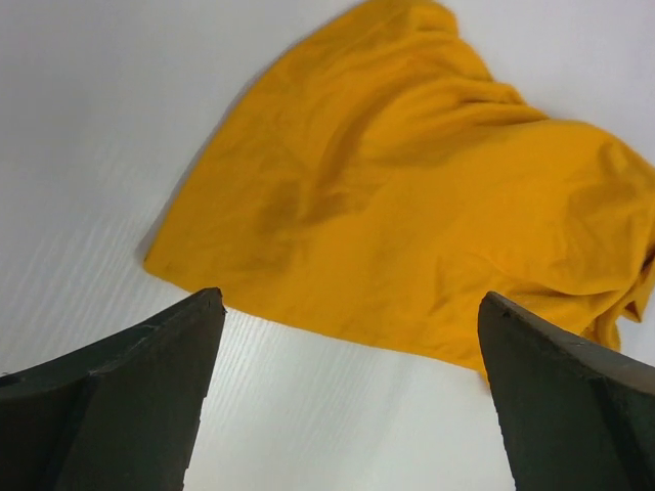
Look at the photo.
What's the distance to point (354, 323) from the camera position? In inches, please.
12.6 in

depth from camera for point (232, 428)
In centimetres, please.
28.6 cm

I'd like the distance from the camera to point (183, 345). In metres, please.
0.117 m

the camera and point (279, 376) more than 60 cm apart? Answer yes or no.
no

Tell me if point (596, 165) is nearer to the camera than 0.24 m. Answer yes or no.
no

